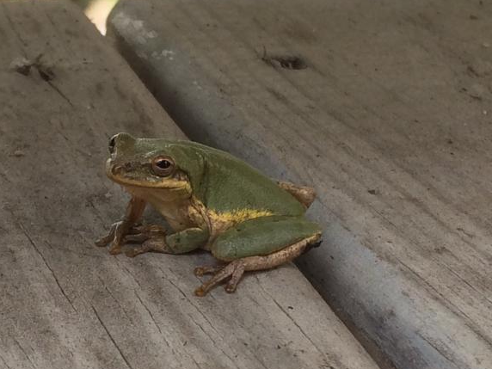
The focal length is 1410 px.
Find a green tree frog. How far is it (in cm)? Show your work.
Position in the image: (207, 208)
Edge pixels: (106, 172), (317, 244)
Size in the image = sqrt((317 - 106)^2 + (244 - 172)^2) = 223 px
Actual size: about 4.0 cm
Depth = focal length * actual size / size in the image = 1410 * 4.0 / 223 = 25.3 cm
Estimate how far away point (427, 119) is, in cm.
29.0
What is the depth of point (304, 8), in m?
0.33
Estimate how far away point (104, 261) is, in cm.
24.1
